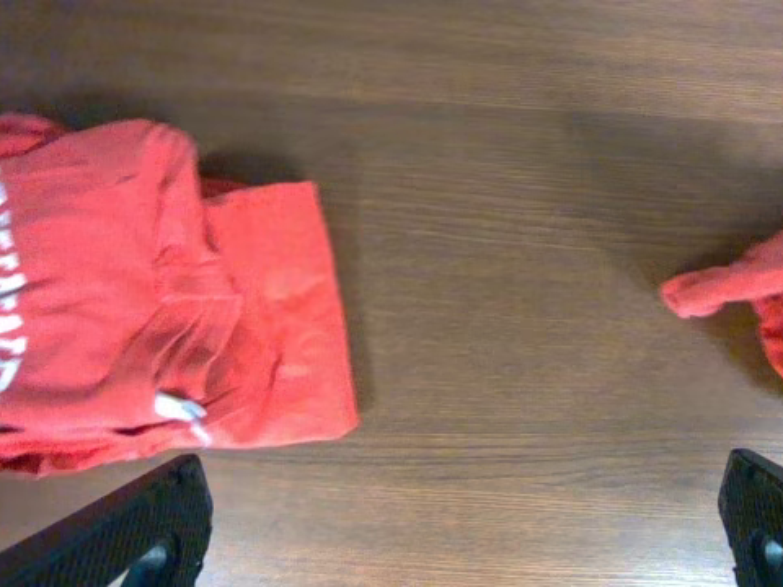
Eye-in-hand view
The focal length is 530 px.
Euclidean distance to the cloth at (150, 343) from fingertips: 30.2 cm
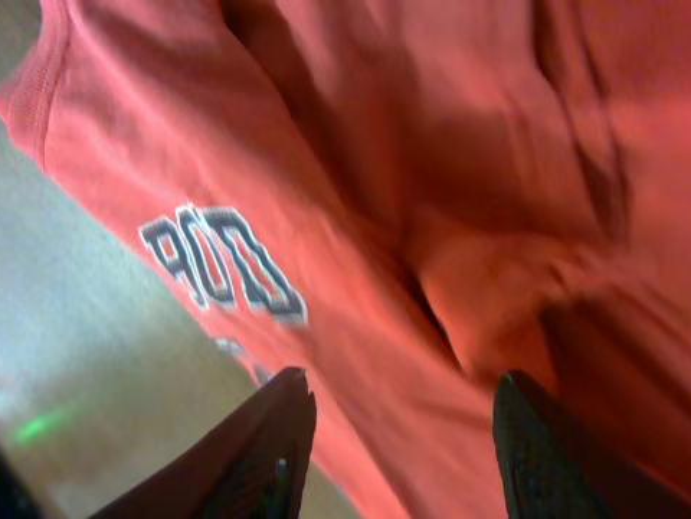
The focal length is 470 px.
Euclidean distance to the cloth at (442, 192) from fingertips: 8.9 cm
